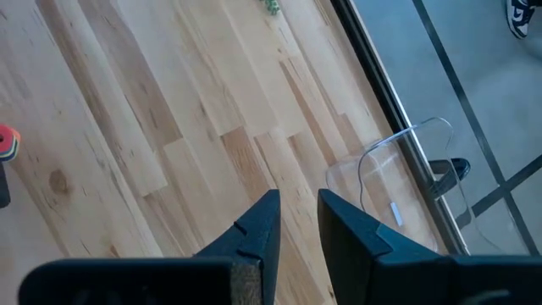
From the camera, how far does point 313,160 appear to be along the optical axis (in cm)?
42.9

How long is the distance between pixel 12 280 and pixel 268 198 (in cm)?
38.1

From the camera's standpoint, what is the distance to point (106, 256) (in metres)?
0.34

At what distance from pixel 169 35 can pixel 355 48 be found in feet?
0.97

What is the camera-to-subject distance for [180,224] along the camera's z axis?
364mm

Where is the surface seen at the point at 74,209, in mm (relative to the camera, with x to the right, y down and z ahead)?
(-244, 68, 330)

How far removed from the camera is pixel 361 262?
65 millimetres

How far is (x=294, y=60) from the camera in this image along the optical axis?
0.44 metres

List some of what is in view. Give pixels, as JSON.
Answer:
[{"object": "clear basket", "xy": [406, 183]}]

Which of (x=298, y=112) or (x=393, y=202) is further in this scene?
(x=393, y=202)

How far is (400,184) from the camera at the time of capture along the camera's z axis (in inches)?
18.54

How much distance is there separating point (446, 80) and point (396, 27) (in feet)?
1.47

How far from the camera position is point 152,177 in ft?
1.18

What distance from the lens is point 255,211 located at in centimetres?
8.4

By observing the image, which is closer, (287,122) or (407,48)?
(287,122)

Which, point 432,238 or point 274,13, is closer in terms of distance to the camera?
point 274,13

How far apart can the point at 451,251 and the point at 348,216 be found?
0.52 m

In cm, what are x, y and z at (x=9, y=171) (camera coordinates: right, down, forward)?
(-30.8, 2.1, 31.5)
